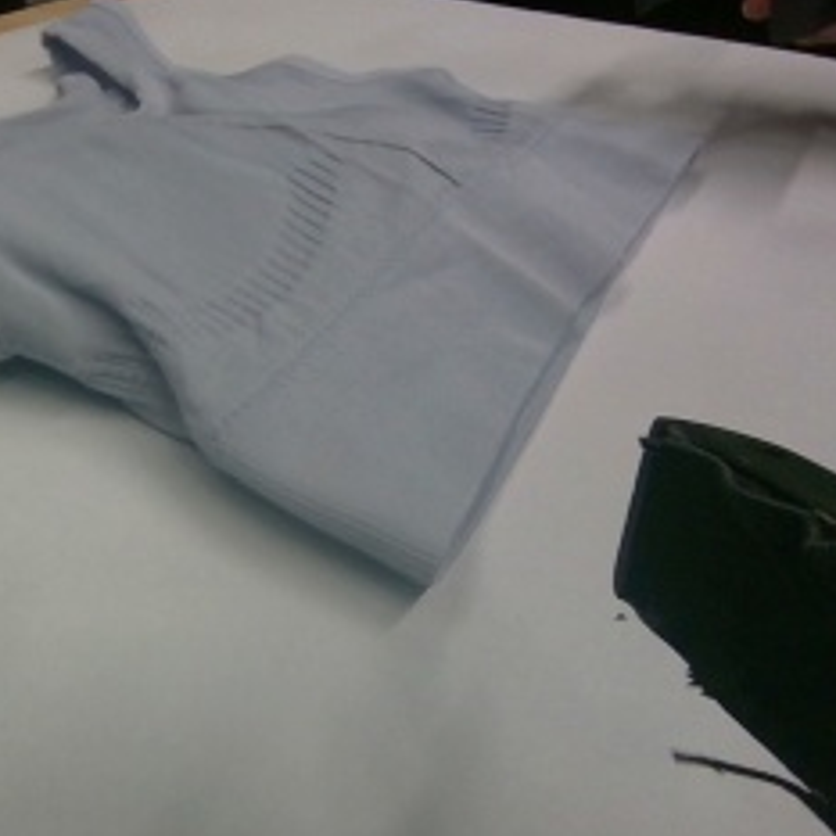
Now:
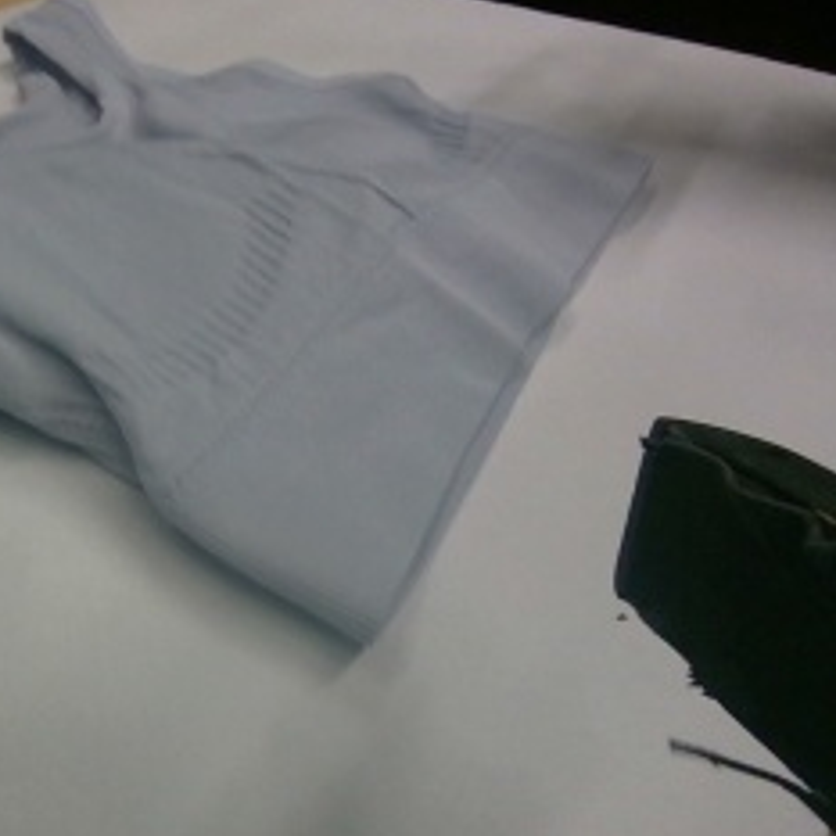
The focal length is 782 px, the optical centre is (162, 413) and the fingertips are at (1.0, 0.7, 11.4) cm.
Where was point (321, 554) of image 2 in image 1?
[375, 498]
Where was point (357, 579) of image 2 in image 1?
[413, 522]
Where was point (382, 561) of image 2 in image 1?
[438, 506]
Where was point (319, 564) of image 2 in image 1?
[373, 507]
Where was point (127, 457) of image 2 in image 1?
[171, 405]
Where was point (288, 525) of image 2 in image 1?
[340, 470]
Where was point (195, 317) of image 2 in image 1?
[238, 274]
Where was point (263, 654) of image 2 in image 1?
[316, 598]
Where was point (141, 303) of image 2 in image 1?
[184, 261]
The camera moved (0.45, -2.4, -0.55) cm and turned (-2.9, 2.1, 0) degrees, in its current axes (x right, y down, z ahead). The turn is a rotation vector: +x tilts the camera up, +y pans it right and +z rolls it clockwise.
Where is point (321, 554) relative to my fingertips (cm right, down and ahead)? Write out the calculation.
In image 1: (375, 498)
Lens distortion: small
With the camera's turn undone = (375, 498) rotated by (2.9, -2.1, 0) degrees = (344, 458)
Parallax in y = 458 - 554 = -96 px
Pixels from centre = 458 - 413 = 45 px
Depth = (focal length * move down - pixels from centre * move ahead) / parallax = (782 * (-2.4) - 45 * (-0.55)) / (-96) = (-1876.8 - (-24.75)) / (-96) = -1852.05 / (-96) = 19.3 cm
Right of the camera = (x - centre x) * depth / focal length = (321 - 162) * 19.3 / 782 = 3.9 cm
Down from the camera = (y - centre y) * depth / focal length = (554 - 413) * 19.3 / 782 = 3.5 cm
From the fingertips = (right, down, depth) - fingertips = (3.9, 3.5, 19.3) - (1.0, 0.7, 11.4) = (2.9, 2.8, 7.9) cm
Between the fingers? no
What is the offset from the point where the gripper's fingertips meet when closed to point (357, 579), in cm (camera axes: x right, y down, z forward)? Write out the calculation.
In image 1: (413, 522)
Lens distortion: small
With the camera's turn undone = (413, 522) rotated by (2.9, -2.1, 0) degrees = (380, 481)
Parallax in y = 481 - 579 = -98 px
Pixels from centre = 481 - 413 = 68 px
Depth = (focal length * move down - pixels from centre * move ahead) / parallax = (782 * (-2.4) - 68 * (-0.55)) / (-98) = (-1876.8 - (-37.4)) / (-98) = -1839.4 / (-98) = 18.8 cm
Right of the camera = (x - centre x) * depth / focal length = (357 - 162) * 18.8 / 782 = 4.7 cm
Down from the camera = (y - centre y) * depth / focal length = (579 - 413) * 18.8 / 782 = 4.0 cm
From the fingertips = (right, down, depth) - fingertips = (4.7, 4.0, 18.8) - (1.0, 0.7, 11.4) = (3.7, 3.3, 7.4) cm
Between the fingers? no
